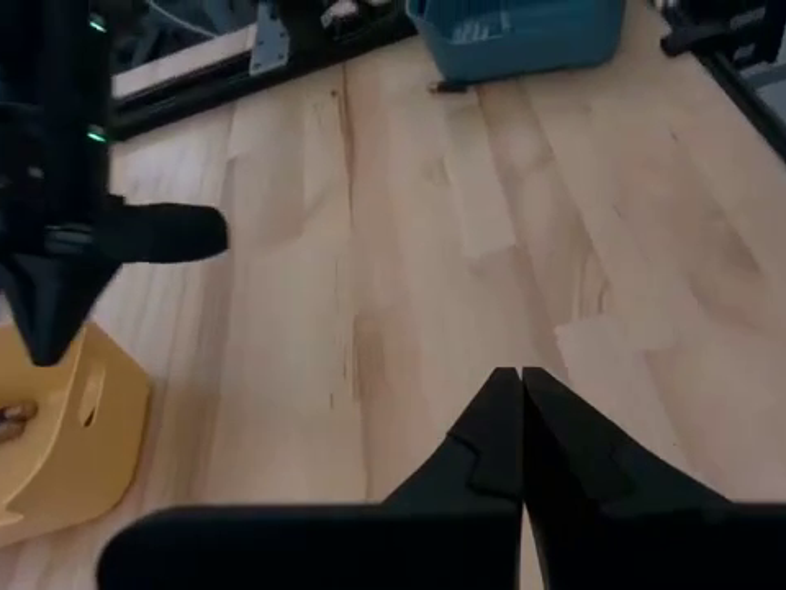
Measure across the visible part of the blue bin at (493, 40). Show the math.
Actual size ≈ 18.0 cm
Edges: (424, 40), (619, 40)
Size in pixels = 619 − 424 = 195 px
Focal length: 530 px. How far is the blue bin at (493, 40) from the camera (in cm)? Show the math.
Distance from the camera = focal length × actual size / size in pixels = 530 × 18.0 / 195 = 48.9 cm
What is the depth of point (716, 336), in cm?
32.2
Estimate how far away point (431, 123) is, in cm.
51.5
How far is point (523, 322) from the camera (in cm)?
36.3
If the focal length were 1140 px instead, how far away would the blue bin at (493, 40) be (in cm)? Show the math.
Distance from the camera = focal length × actual size / size in pixels = 1140 × 18.0 / 195 = 105.2 cm
